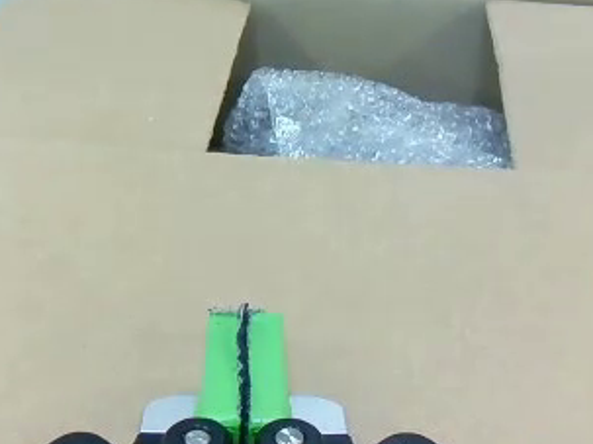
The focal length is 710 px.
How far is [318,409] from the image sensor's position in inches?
4.56

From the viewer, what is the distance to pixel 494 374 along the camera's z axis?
0.16 m

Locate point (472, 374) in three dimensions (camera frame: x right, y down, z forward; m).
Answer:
(0.042, 0.036, 0.162)

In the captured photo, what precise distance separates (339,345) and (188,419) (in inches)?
2.80

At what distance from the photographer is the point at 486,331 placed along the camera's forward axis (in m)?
0.17

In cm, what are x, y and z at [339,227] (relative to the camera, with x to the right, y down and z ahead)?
(1.2, 0.2, 20.2)

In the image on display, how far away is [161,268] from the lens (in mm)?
189

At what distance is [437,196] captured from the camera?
0.21 m

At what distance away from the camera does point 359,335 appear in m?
0.17

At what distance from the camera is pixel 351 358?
0.17 metres

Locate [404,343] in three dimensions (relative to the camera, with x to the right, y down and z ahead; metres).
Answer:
(0.026, 0.029, 0.171)

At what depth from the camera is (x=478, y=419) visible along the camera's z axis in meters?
0.15

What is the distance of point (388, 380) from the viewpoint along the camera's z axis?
162mm
